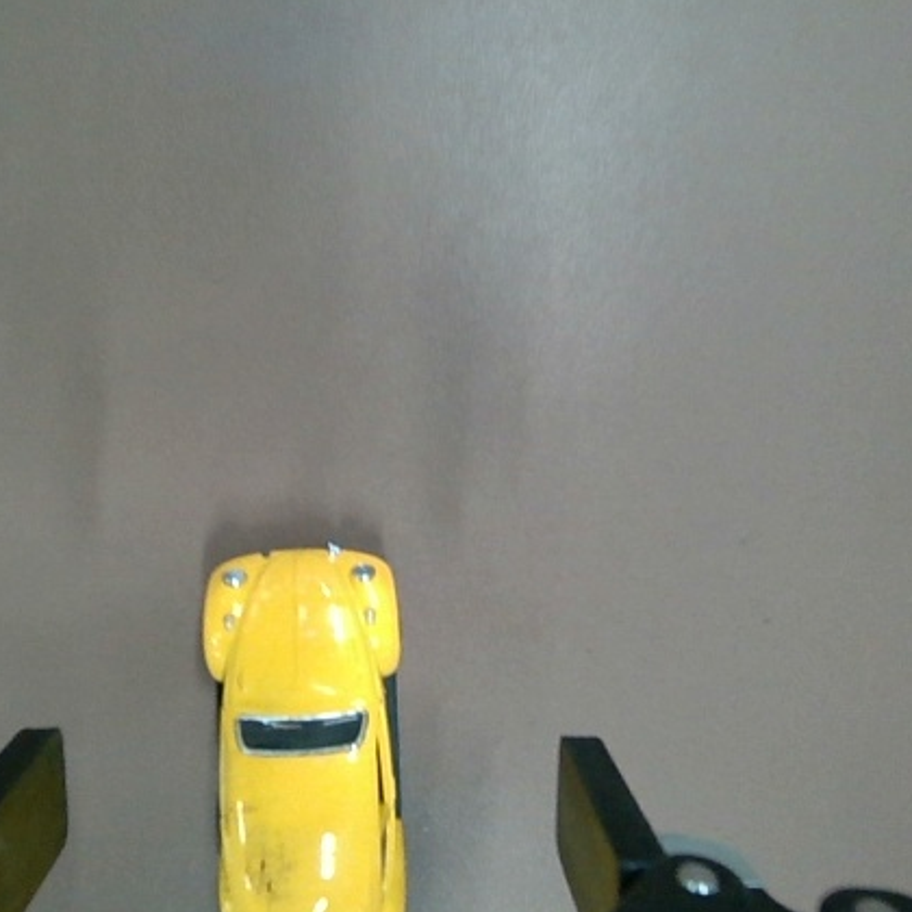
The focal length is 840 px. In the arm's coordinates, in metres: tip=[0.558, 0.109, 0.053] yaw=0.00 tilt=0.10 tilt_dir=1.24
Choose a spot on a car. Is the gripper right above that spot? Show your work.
Car: at (305, 782)
Spot straight below the gripper: (321, 714)
Offset right in the image ≈ -0.004 m
Offset up in the image ≈ -0.015 m
Image right, in the arm's axes = (cos(yaw), sin(yaw)) = (cos(0.00), sin(0.00)) = (1.000, 0.000)
Image up, in the arm's axes = (-sin(yaw), cos(yaw)) = (0.000, 1.000)
Move = offset right · image right + offset up · image up = -0.004 · (1.000, 0.000) + (-0.015) · (0.000, 1.000) = (-0.004, -0.015) m
Goal = tip + move = (0.558, 0.109) + (-0.004, -0.015) = (0.554, 0.094) m
Distance to move = √((-0.004)² + (-0.015)²) = 0.016 m
Lined up (within 0.02 m)? 0.016 < 0.02, so yes
